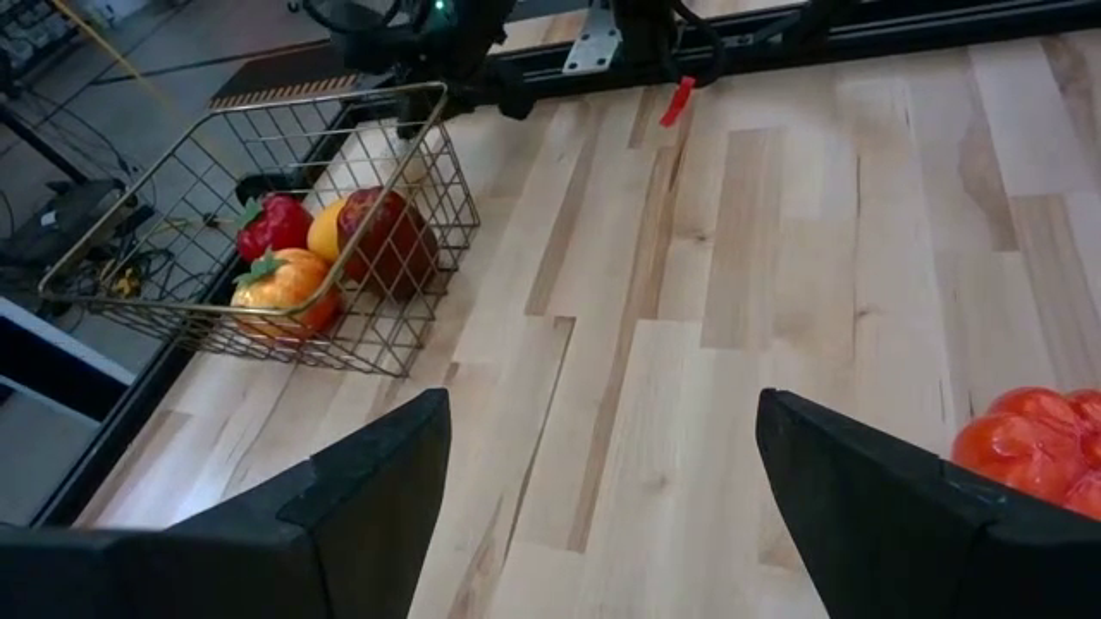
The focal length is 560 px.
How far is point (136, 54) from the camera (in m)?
4.430
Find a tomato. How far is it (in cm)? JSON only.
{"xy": [277, 220], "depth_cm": 49.3}
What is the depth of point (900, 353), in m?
0.311
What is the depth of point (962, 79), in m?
0.423
